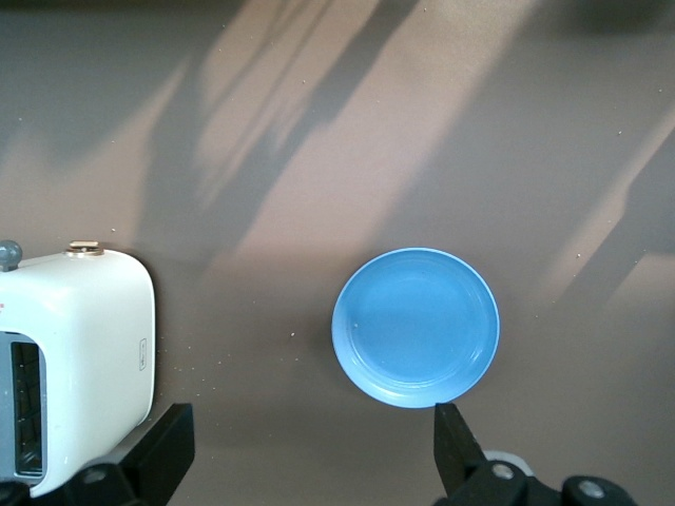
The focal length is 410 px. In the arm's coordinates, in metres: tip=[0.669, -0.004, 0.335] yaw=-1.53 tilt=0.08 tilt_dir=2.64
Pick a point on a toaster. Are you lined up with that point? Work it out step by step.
Toaster: pixel (76, 306)
Going straight down, the gripper lands at: (344, 263)
Error right in the picture ≈ -0.241 m
Error up in the picture ≈ -0.009 m
Picture right, in the arm's axes = (cos(yaw), sin(yaw)) = (cos(-1.53), sin(-1.53)) = (0.041, -0.999)
Picture up, in the arm's axes = (-sin(yaw), cos(yaw)) = (0.999, 0.041)
Move = error right × picture right + error up × picture up = -0.241 × (0.041, -0.999) + (-0.009) × (0.999, 0.041) = (-0.019, 0.240) m
Goal = tip + move = (0.669, -0.004) + (-0.019, 0.240) = (0.650, 0.236) m
Distance to move = √((-0.019)² + 0.240²) = 0.241 m
Lined up (within 0.02 m)? 0.241 ≥ 0.02, so no
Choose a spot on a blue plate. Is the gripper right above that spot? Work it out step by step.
Blue plate: pixel (416, 316)
Going straight down, the gripper lands at: (344, 263)
Error right in the picture ≈ 0.087 m
Error up in the picture ≈ -0.067 m
Picture right, in the arm's axes = (cos(yaw), sin(yaw)) = (cos(-1.53), sin(-1.53)) = (0.041, -0.999)
Picture up, in the arm's axes = (-sin(yaw), cos(yaw)) = (0.999, 0.041)
Move = error right × picture right + error up × picture up = 0.087 × (0.041, -0.999) + (-0.067) × (0.999, 0.041) = (-0.063, -0.090) m
Goal = tip + move = (0.669, -0.004) + (-0.063, -0.090) = (0.606, -0.094) m
Distance to move = √((-0.063)² + (-0.090)²) = 0.110 m
Lined up (within 0.02 m)? 0.110 ≥ 0.02, so no
